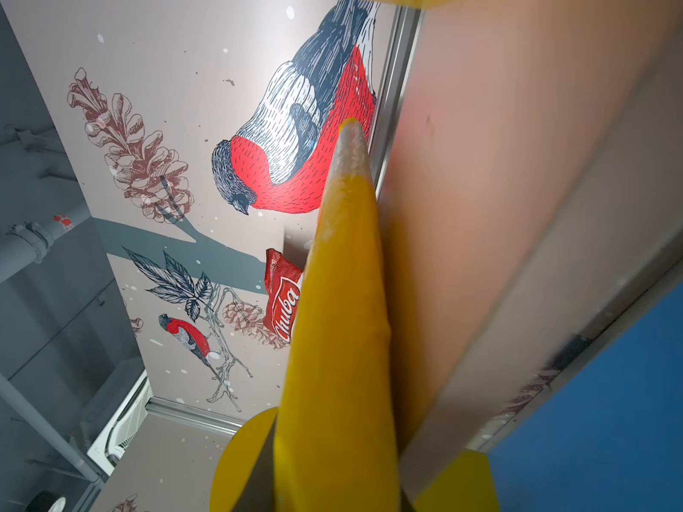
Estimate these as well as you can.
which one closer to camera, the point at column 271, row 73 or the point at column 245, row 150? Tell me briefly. That's the point at column 271, row 73.
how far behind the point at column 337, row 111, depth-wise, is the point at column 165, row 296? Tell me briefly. Something like 10.5 inches.
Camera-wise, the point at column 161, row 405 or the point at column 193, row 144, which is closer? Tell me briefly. The point at column 193, row 144 is closer.
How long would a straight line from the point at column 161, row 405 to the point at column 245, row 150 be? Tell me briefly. It's about 34.0 inches.
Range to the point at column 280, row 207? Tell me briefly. Roughly 18.8 inches from the viewpoint.
